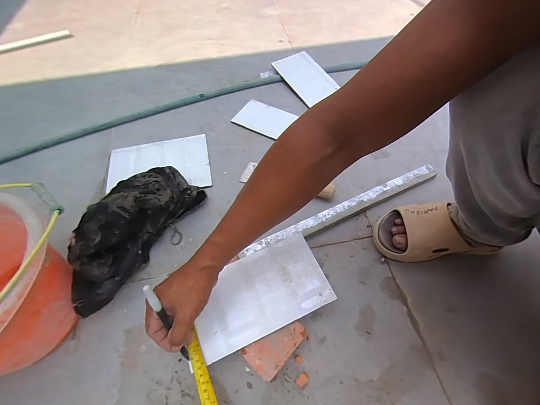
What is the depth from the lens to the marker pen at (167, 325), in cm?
33.5
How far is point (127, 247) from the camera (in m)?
0.421
